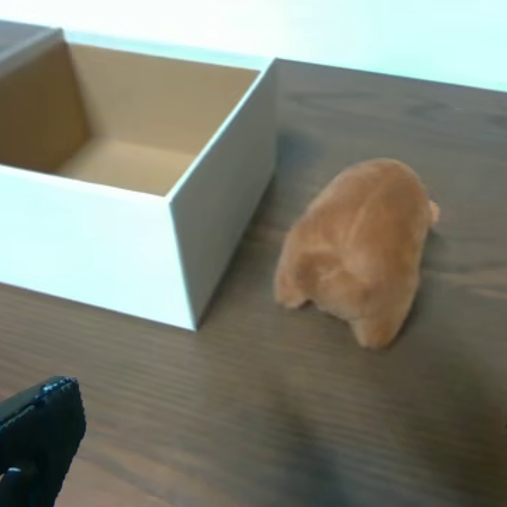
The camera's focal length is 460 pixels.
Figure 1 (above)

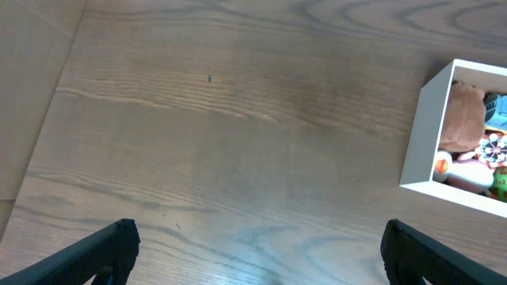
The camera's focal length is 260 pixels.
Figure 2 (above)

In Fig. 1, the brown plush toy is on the right.
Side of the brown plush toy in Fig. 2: right.
